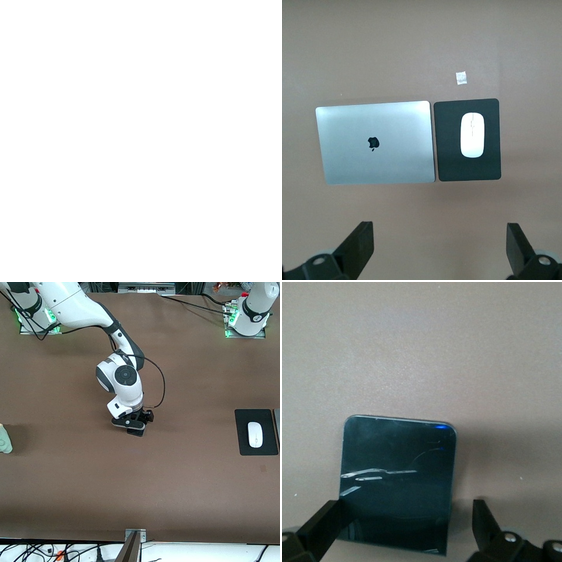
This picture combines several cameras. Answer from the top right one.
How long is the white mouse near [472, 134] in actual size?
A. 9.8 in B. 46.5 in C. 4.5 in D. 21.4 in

C

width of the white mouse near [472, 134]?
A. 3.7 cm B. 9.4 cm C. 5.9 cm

C

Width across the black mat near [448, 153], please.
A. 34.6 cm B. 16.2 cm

B

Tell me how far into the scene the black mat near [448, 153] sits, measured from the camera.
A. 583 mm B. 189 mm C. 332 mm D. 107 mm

A

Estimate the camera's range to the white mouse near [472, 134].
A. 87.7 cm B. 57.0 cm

B

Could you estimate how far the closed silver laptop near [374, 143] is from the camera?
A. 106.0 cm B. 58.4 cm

B

